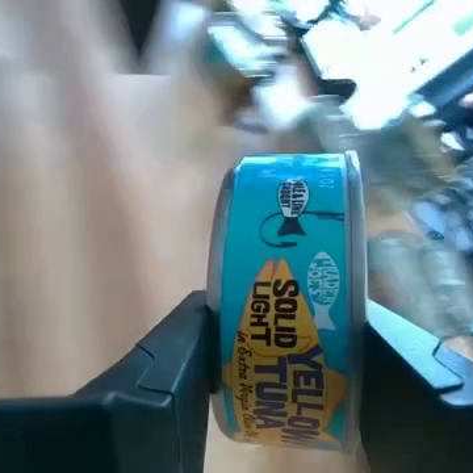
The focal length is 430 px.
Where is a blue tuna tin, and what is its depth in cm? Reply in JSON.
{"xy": [289, 315], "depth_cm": 8.7}
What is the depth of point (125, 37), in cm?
17.9
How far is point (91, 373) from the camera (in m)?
0.206
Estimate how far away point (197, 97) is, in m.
0.378
